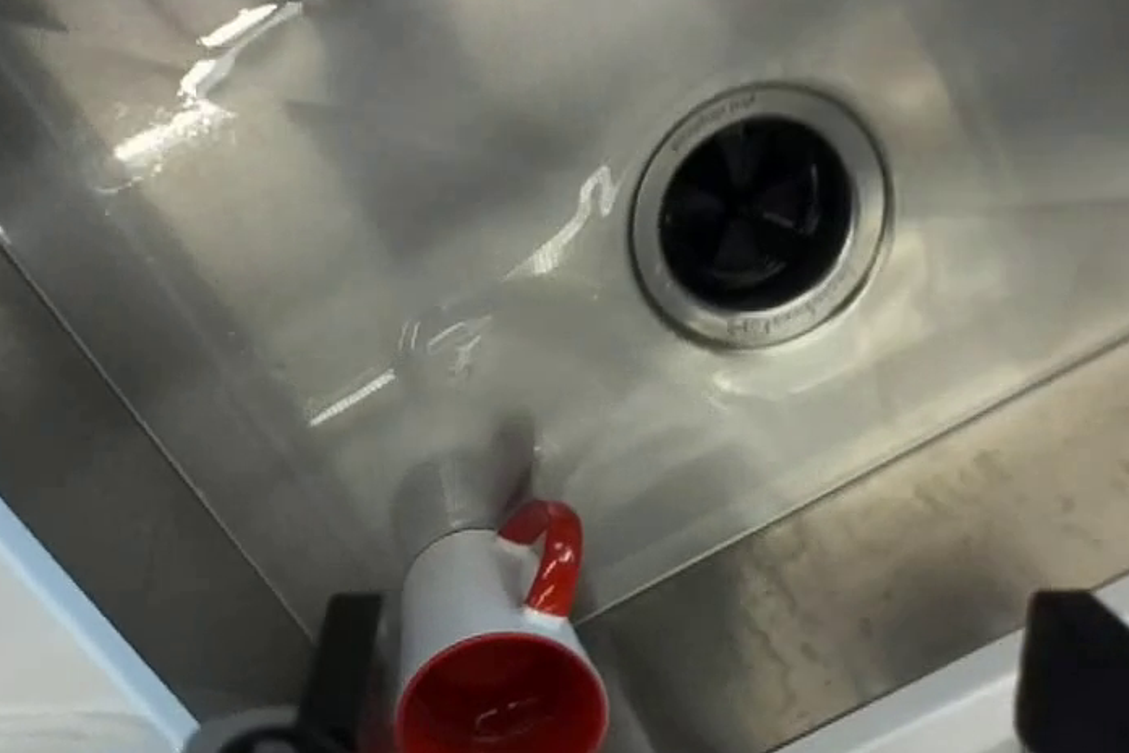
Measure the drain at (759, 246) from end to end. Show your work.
Actual size: about 11.4 cm
Endpoints: (759, 88), (759, 345)
Size in pixels = 345 - 88 = 257 px
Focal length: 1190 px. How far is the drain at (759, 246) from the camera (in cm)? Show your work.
Distance from the camera = focal length * actual size / size in pixels = 1190 * 11.4 / 257 = 52.8 cm
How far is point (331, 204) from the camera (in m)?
0.505
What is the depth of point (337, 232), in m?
0.510
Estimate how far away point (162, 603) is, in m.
0.460
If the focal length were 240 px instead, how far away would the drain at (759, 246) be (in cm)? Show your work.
Distance from the camera = focal length * actual size / size in pixels = 240 * 11.4 / 257 = 10.6 cm
